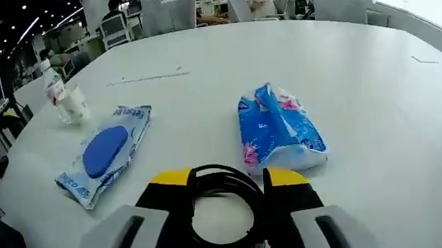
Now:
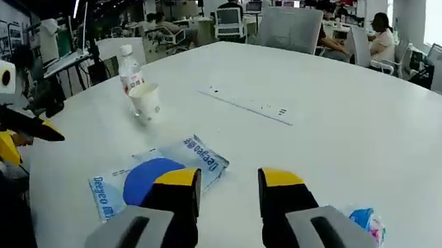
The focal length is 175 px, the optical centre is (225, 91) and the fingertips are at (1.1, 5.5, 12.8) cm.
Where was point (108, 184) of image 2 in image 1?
[72, 174]
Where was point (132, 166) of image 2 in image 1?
[83, 149]
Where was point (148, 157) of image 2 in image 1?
[92, 137]
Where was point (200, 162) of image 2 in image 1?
[131, 117]
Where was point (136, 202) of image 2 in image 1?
[99, 169]
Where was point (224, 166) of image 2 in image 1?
[148, 110]
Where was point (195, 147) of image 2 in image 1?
[123, 111]
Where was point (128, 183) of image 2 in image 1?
[85, 159]
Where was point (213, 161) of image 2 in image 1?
[139, 111]
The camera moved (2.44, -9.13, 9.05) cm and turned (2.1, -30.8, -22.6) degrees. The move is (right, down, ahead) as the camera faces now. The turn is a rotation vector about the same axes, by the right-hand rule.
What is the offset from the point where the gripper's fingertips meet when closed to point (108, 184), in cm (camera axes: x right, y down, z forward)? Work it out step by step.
In image 1: (72, 174)
Lens distortion: too large to triangulate
Depth ≈ 20.5 cm
Right of the camera ≈ -19.1 cm
Down from the camera ≈ 15.2 cm
From the fingertips = (right, down, depth) - fingertips = (-19.1, 15.2, 20.5) - (1.1, 5.5, 12.8) = (-20.2, 9.7, 7.7) cm
Would closing now pinch that exact spot? no
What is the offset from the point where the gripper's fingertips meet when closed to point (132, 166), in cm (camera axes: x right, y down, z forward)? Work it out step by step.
In image 1: (83, 149)
Lens distortion: too large to triangulate
Depth ≈ 25.2 cm
Right of the camera ≈ -16.3 cm
Down from the camera ≈ 13.2 cm
From the fingertips = (right, down, depth) - fingertips = (-16.3, 13.2, 25.2) - (1.1, 5.5, 12.8) = (-17.4, 7.7, 12.4) cm
Would closing now pinch that exact spot? no
